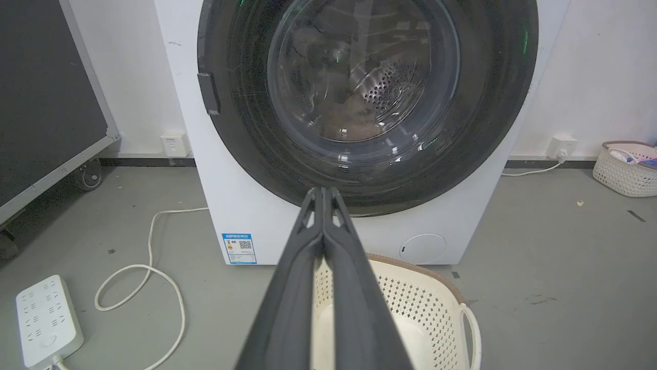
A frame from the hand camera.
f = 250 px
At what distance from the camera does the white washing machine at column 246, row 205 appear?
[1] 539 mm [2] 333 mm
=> [1]
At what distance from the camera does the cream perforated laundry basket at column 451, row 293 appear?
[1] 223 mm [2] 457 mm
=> [2]
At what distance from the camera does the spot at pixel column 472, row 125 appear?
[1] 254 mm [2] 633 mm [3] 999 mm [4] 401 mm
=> [4]
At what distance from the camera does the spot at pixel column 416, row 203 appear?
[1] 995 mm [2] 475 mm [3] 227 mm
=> [2]
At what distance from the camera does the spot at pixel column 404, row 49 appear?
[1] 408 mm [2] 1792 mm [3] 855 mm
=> [1]
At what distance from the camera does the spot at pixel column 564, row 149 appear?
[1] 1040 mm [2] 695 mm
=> [1]
